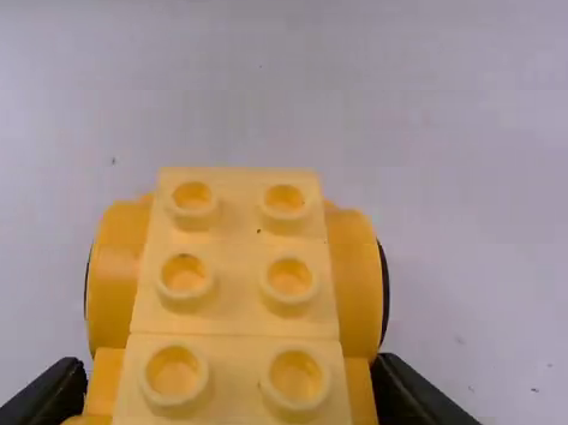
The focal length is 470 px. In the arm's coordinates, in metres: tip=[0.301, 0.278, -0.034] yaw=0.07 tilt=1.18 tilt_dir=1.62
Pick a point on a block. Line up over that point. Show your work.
Block: pixel (223, 414)
Where the gripper would land: (233, 383)
Error right in the image ≈ -0.002 m
Error up in the image ≈ -0.017 m
Image right, in the arm's axes = (cos(yaw), sin(yaw)) = (cos(0.07), sin(0.07)) = (0.998, 0.070)
Image up, in the arm's axes = (-sin(yaw), cos(yaw)) = (-0.070, 0.998)
Move = error right * image right + error up * image up = -0.002 * (0.998, 0.070) + (-0.017) * (-0.070, 0.998) = (-0.001, -0.017) m
New position = tip + move = (0.301, 0.278) + (-0.001, -0.017) = (0.300, 0.261) m
Distance to move = sqrt((-0.001)^2 + (-0.017)^2) = 0.017 m
Lined up to begin with (within 0.02 m)? 0.017 < 0.02, so yes
